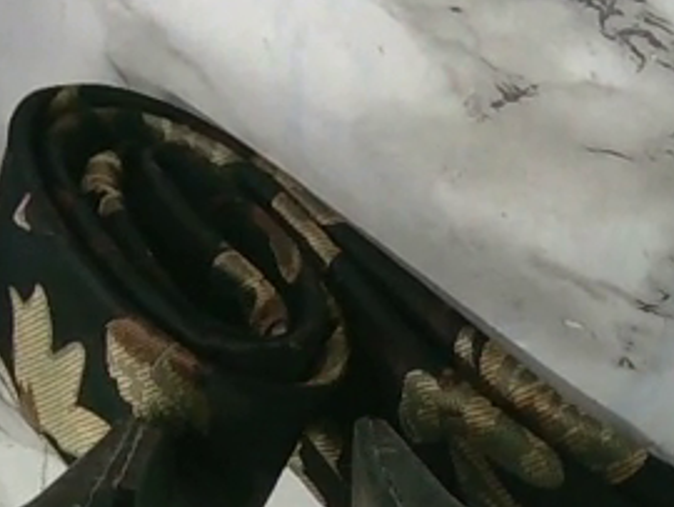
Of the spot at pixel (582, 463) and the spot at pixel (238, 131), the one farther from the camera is the spot at pixel (238, 131).
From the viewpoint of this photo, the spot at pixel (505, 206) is 15.6 centimeters away.
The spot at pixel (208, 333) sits 14.4 centimeters from the camera.
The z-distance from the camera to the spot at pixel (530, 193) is 15.3 centimeters.
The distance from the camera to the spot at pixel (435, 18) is 15.8 centimeters.
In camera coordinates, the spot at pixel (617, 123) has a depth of 14.3 centimeters.
